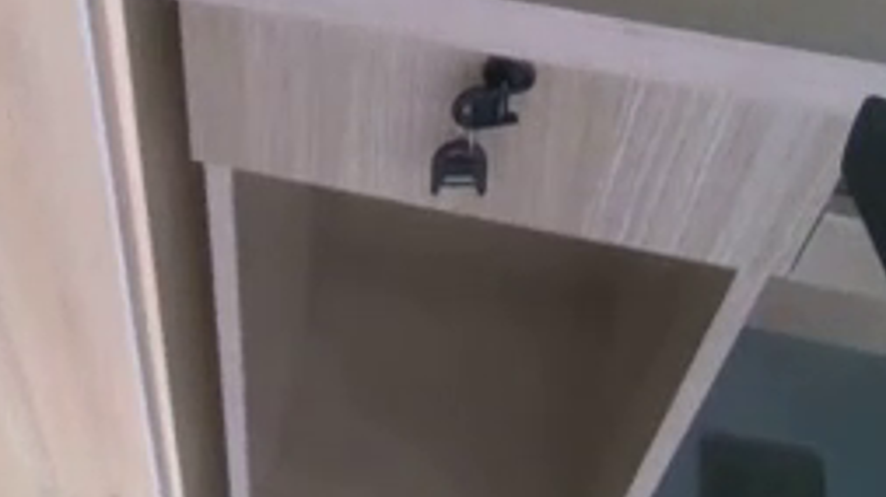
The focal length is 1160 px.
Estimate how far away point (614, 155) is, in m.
0.509
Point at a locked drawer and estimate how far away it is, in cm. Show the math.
Position in the image: (663, 169)
Edge pixels: (187, 75), (823, 198)
Apparent size = sqrt((823 - 187)^2 + (198 - 75)^2) = 648 px
Real size: about 28.5 cm
Depth = focal length * real size / apparent size = 1160 * 28.5 / 648 = 51.0 cm
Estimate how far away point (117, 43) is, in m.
0.522
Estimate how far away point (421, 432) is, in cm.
97.6
